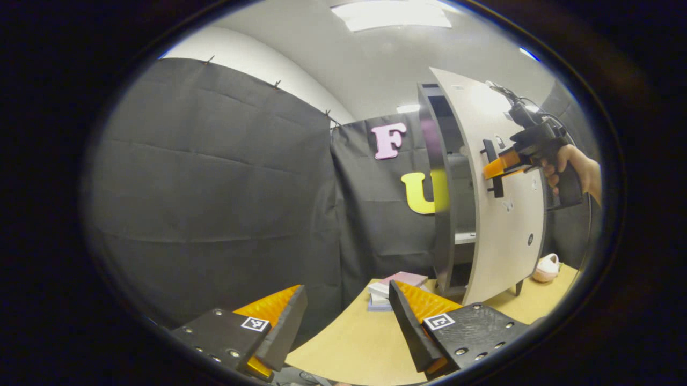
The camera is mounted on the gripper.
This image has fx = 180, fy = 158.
Depth check: is point (382, 162) in front of point (325, 72) from the camera's point of view? yes
Depth check: is point (317, 310) in front of point (232, 235) from the camera's point of view? no
Depth check: is point (279, 207) in front of point (320, 86) from the camera's point of view? yes
distance from camera to point (241, 108), in metres? Just the number. 0.693
